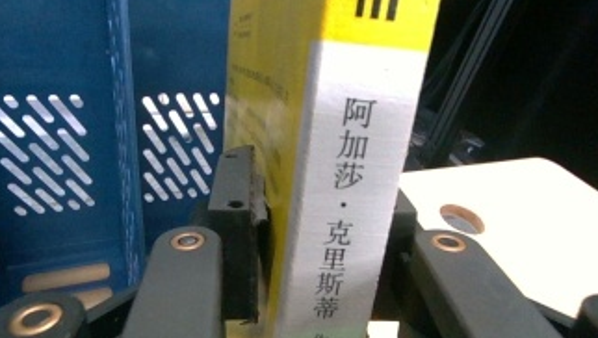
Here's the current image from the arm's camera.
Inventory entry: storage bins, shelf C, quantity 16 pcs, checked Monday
Next, the distance between the spot at (x=593, y=65) and the yellow book near (x=359, y=195). Use cm. No need to be exact. Reply in plain English.
=> The distance separating the spot at (x=593, y=65) and the yellow book near (x=359, y=195) is roughly 151 centimetres.
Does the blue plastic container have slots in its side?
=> Yes, it does.
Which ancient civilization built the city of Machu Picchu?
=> The Inca civilization built Machu Picchu.
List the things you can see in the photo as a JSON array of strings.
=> ["book", "blue plastic crate", "gripper fingers", "pale board with a round hole"]
What's the camera depth reading for the yellow book near (x=359, y=195), in cm? No need to be exact. Reply in plain English.
=> Measured from the camera, the yellow book near (x=359, y=195) is 7 centimetres away.
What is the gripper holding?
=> A yellow and white book
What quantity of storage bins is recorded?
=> 16 pcs
